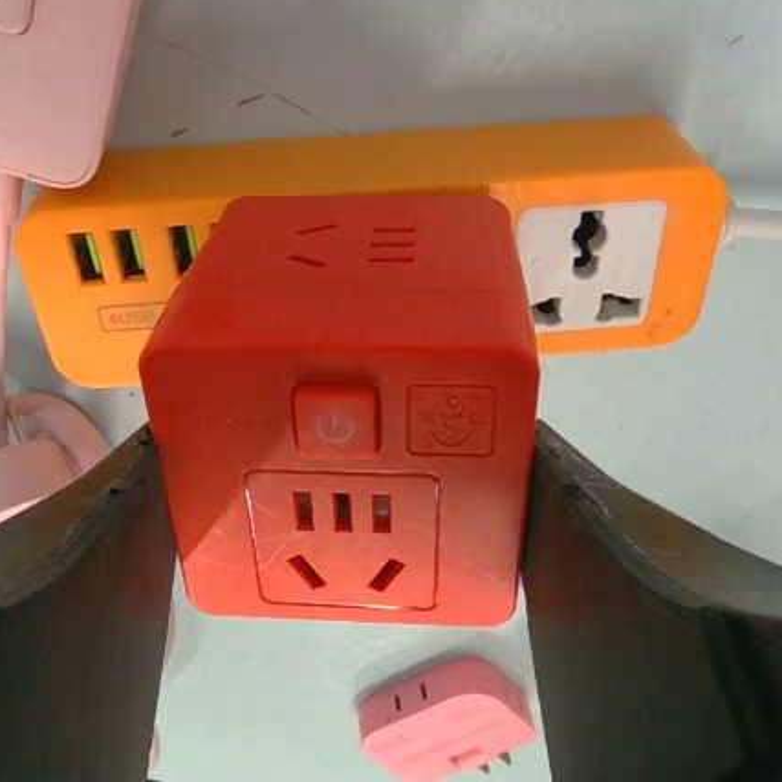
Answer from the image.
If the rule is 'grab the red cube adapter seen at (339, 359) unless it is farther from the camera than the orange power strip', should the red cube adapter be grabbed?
yes
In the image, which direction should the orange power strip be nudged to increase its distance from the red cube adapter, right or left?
left
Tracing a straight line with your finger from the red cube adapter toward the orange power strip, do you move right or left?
left
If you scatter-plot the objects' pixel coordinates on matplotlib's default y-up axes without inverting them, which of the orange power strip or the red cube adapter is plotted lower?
the orange power strip
